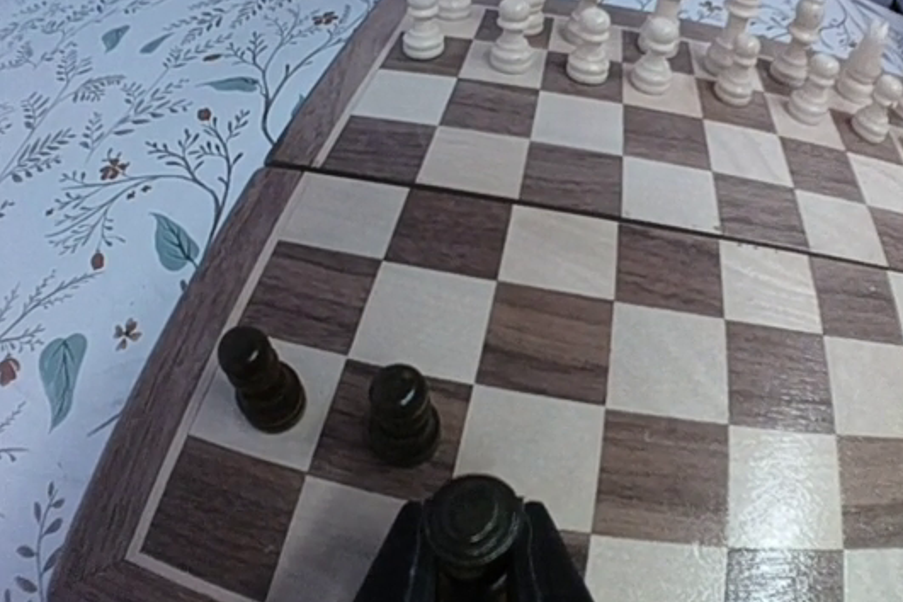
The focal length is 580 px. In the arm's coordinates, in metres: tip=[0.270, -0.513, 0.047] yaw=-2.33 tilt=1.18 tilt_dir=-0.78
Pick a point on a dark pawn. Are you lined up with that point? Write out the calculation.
Dark pawn: pixel (269, 393)
Going straight down, the gripper lands at: (473, 524)
Gap right in the picture ≈ -0.042 m
Gap up in the picture ≈ 0.025 m
Picture right, in the arm's axes = (cos(yaw), sin(yaw)) = (cos(-2.33), sin(-2.33)) = (-0.688, -0.725)
Picture up, in the arm's axes = (-sin(yaw), cos(yaw)) = (0.725, -0.688)
Move = gap right × picture right + gap up × picture up = -0.042 × (-0.688, -0.725) + 0.025 × (0.725, -0.688) = (0.047, 0.013) m
New position = tip + move = (0.270, -0.513) + (0.047, 0.013) = (0.317, -0.500) m
Length of the move = √(0.047² + 0.013²) = 0.049 m
Lined up (within 0.02 m)? 0.049 ≥ 0.02, so no
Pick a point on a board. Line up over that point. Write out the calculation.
Board: pixel (745, 383)
Going straight down, the gripper lands at: (473, 524)
Gap right in the picture ≈ 0.067 m
Gap up in the picture ≈ 0.034 m
Picture right, in the arm's axes = (cos(yaw), sin(yaw)) = (cos(-2.33), sin(-2.33)) = (-0.688, -0.725)
Picture up, in the arm's axes = (-sin(yaw), cos(yaw)) = (0.725, -0.688)
Move = gap right × picture right + gap up × picture up = 0.067 × (-0.688, -0.725) + 0.034 × (0.725, -0.688) = (-0.021, -0.072) m
New position = tip + move = (0.270, -0.513) + (-0.021, -0.072) = (0.249, -0.585) m
Length of the move = √((-0.021)² + (-0.072)²) = 0.075 m
Lined up to begin with (within 0.02 m)? 0.075 ≥ 0.02, so no
